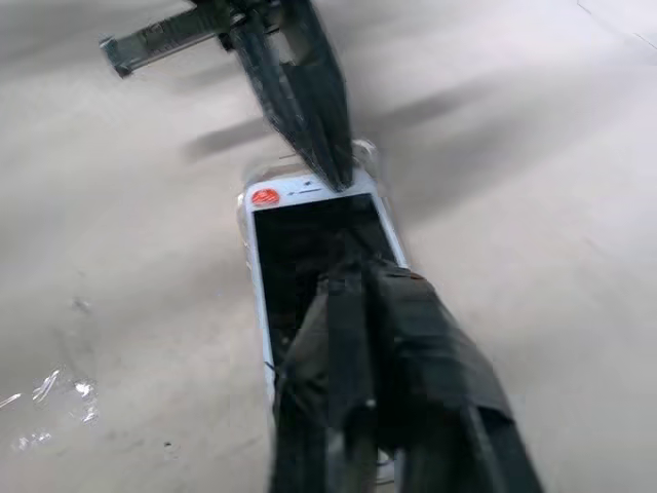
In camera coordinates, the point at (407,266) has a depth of 6 inches.
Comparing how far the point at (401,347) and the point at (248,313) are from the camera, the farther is the point at (248,313).
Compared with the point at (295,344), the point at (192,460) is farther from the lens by 2 inches.
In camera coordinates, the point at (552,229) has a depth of 6 inches.
